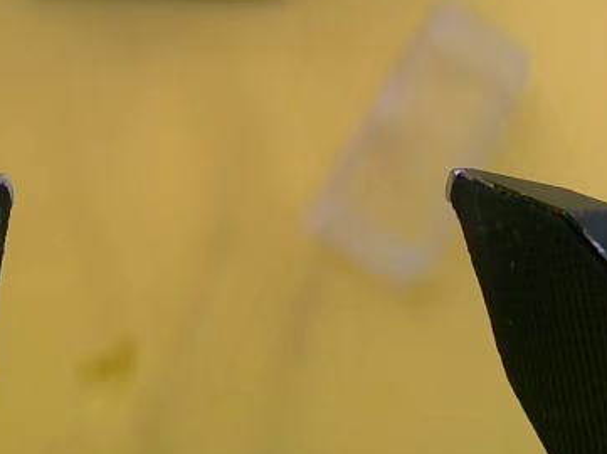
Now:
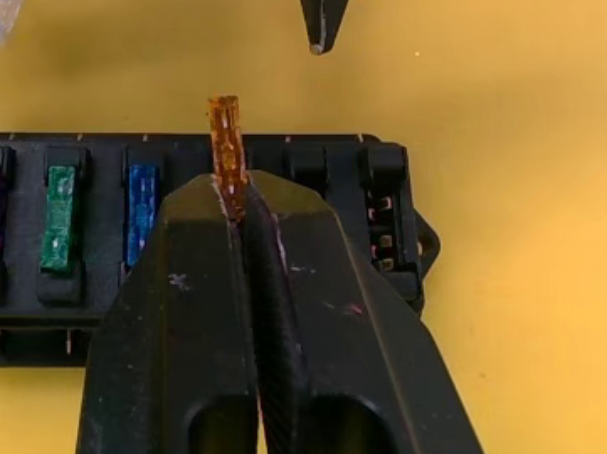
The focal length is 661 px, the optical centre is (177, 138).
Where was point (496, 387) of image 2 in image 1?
out of view
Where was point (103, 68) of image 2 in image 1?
out of view
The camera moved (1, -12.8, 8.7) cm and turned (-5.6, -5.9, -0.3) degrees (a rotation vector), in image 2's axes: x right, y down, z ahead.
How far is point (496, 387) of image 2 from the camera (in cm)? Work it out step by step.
In image 1: out of view, so can't triangulate
Estimated depth: about 14.0 cm
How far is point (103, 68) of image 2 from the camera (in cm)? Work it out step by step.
In image 1: out of view, so can't triangulate
Estimated depth: about 16.6 cm
